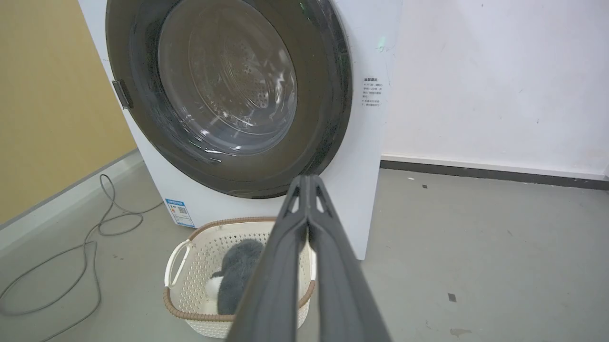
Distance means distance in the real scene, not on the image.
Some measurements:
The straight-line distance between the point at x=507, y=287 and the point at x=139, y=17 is 101 cm.
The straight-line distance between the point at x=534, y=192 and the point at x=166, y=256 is 132 cm.
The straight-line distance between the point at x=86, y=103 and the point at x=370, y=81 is 115 cm.
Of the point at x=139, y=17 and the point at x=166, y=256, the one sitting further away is the point at x=166, y=256.
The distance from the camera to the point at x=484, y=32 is 70 cm.
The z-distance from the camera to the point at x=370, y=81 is 37 cm.
